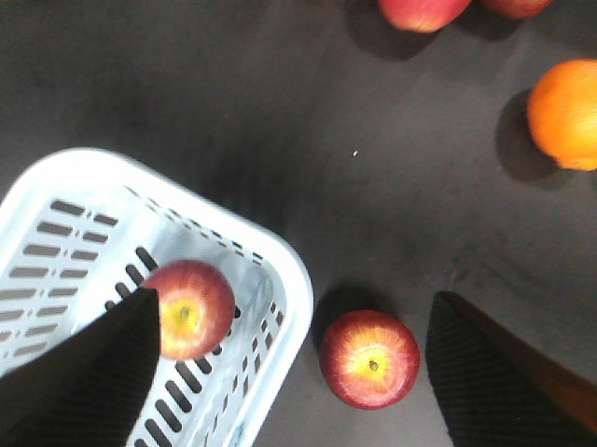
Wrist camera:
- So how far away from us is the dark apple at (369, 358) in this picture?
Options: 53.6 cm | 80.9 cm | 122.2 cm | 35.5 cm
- 35.5 cm
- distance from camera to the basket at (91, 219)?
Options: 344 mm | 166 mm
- 344 mm
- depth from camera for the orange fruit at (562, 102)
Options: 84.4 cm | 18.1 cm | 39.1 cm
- 39.1 cm
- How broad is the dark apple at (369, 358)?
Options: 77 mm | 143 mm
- 77 mm
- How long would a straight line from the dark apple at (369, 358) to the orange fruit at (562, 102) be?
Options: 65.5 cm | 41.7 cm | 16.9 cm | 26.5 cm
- 26.5 cm
